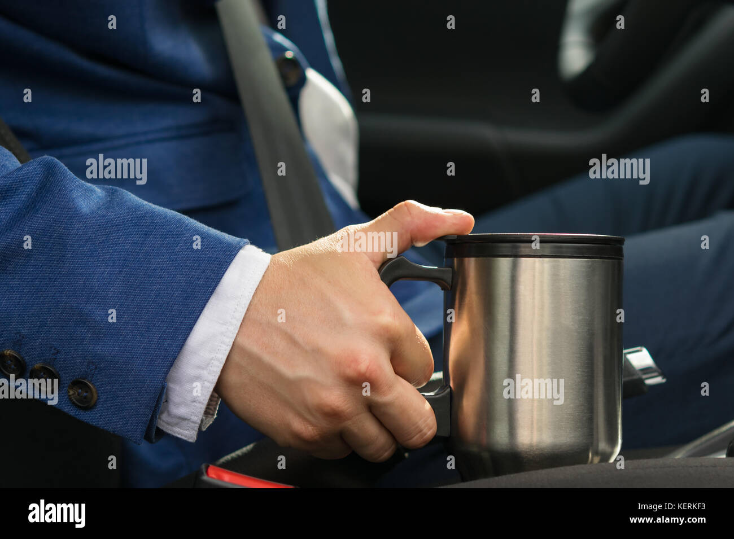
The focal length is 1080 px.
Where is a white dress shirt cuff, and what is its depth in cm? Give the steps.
Location: (209, 347)
Opposite edges: (173, 434), (253, 246)
Size in the image = √((253 - 173)² + (434 - 246)²) = 204 px
Actual size ≈ 10.0 cm
Distance from the camera = focal length · actual size / size in the image = 1080 · 10.0 / 204 = 52.9 cm
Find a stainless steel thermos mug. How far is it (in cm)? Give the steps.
Location: (528, 348)
Opposite edges: (519, 234), (536, 467)
Size in the image = √((536 - 519)² + (467 - 234)²) = 234 px
Actual size ≈ 10.9 cm
Distance from the camera = focal length · actual size / size in the image = 1080 · 10.9 / 234 = 50.3 cm
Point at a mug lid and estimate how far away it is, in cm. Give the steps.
Location: (531, 238)
Opposite edges: (438, 238), (623, 238)
Size in the image = 623 - 438 = 185 px
Actual size ≈ 8.5 cm
Distance from the camera = focal length · actual size / size in the image = 1080 · 8.5 / 185 = 49.6 cm
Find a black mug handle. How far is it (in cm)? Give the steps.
Location: (444, 281)
Opposite edges: (404, 257), (447, 435)
Size in the image = √((447 - 404)² + (435 - 257)²) = 183 px
Actual size ≈ 9.0 cm
Distance from the camera = focal length · actual size / size in the image = 1080 · 9.0 / 183 = 53.1 cm
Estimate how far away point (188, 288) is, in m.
0.521
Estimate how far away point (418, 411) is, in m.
0.520
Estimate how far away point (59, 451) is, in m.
0.570
